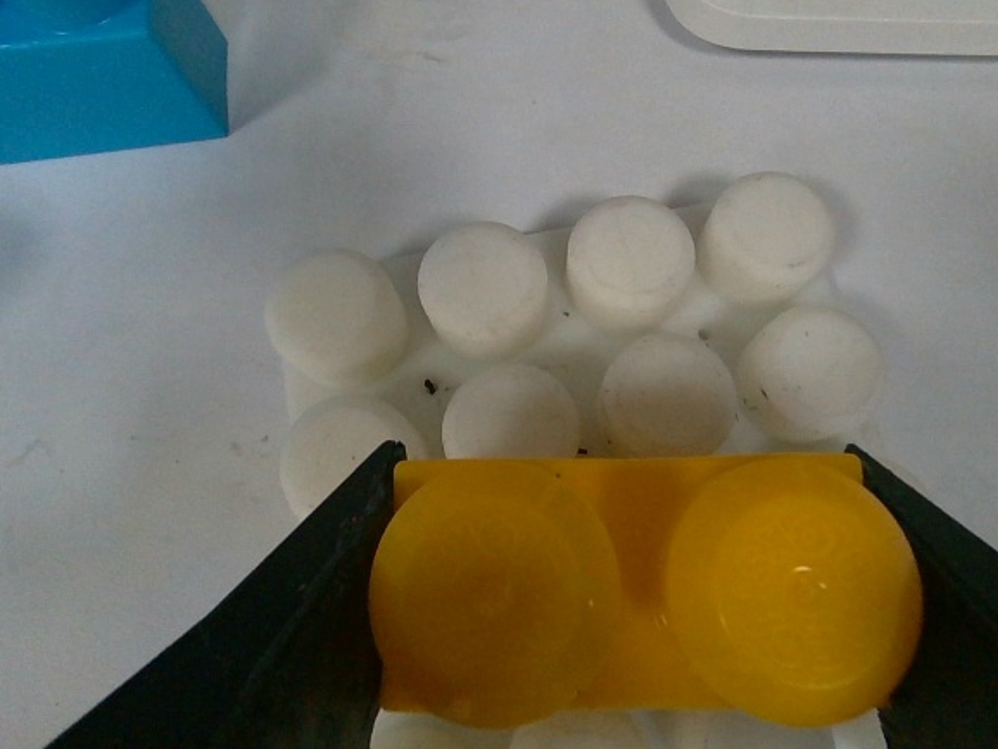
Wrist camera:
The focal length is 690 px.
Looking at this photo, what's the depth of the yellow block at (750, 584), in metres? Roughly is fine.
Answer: 0.07 metres
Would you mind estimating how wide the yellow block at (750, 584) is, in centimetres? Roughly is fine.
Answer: 3 centimetres
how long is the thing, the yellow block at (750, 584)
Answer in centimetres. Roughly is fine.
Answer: 6 centimetres
